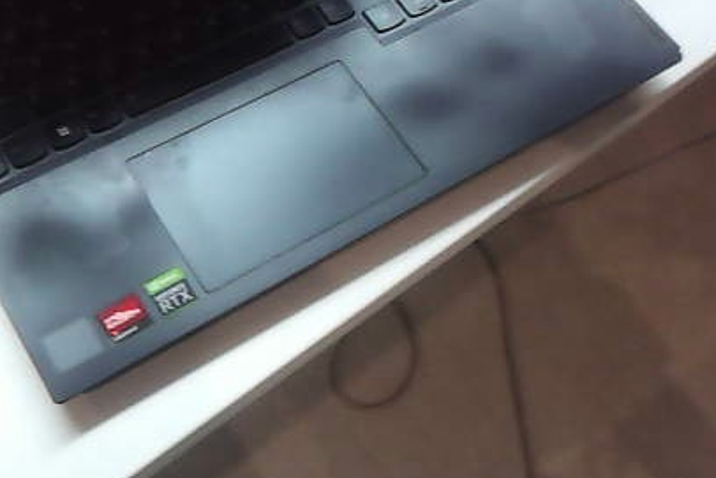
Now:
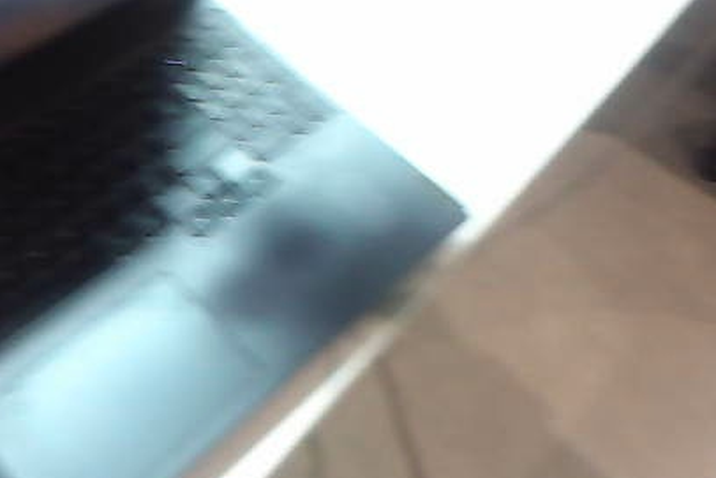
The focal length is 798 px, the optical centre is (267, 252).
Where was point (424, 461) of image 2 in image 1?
[525, 377]
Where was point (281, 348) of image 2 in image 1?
[451, 156]
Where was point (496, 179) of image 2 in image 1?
[714, 30]
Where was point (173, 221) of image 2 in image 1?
[358, 13]
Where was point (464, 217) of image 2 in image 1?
[678, 59]
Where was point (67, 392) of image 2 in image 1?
[229, 158]
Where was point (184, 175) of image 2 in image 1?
out of view
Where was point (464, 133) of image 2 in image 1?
out of view
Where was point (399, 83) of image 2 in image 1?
out of view
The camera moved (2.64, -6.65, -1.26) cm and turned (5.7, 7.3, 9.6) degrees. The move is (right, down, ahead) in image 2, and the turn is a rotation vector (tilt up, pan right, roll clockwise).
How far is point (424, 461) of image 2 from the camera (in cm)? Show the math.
Same point in image 1: (525, 377)
Lens distortion: small
Corrected for the turn = (525, 377) rotated by (-5.7, -7.3, -9.6) degrees = (444, 418)
Disparity in y = 418 − 461 = -43 px
Pixels from centre = 418 − 252 = 166 px
Depth = (focal length × move down − pixels from centre × move ahead) ÷ disparity = (798 × (-6.65) − 166 × (-1.26)) ÷ (-43) = (-5306.7 − (-209.16)) ÷ (-43) = -5097.54 ÷ (-43) = 118.5 cm
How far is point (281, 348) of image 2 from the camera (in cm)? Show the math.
Same point in image 1: (451, 156)
Lens distortion: small
Corrected for the turn = (451, 156) rotated by (-5.7, -7.3, -9.6) degrees = (334, 217)
Disparity in y = 217 − 348 = -131 px
Pixels from centre = 217 − 252 = -35 px
Depth = (focal length × move down − pixels from centre × move ahead) ÷ disparity = (798 × (-6.65) − (-35) × (-1.26)) ÷ (-131) = (-5306.7 − 44.1) ÷ (-131) = -5350.8 ÷ (-131) = 40.8 cm
